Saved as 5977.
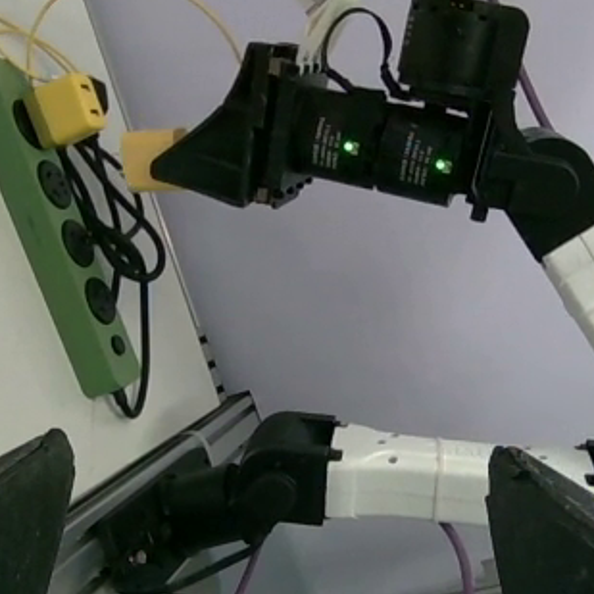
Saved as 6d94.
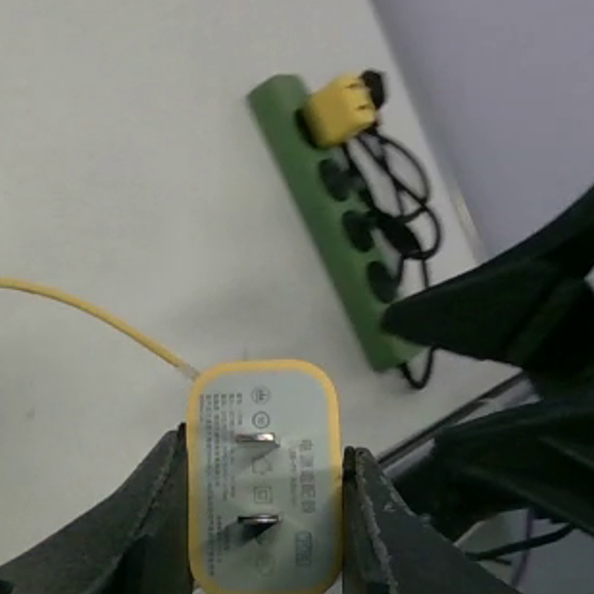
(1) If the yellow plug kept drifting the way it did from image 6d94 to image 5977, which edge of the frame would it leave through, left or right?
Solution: Left
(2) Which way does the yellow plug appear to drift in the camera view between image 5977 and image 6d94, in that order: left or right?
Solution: Right
